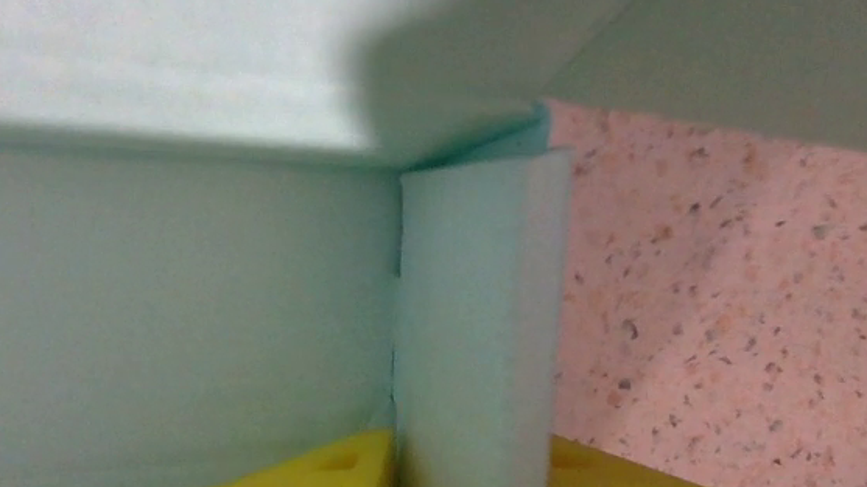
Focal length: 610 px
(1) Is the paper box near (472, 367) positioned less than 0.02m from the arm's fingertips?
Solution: no
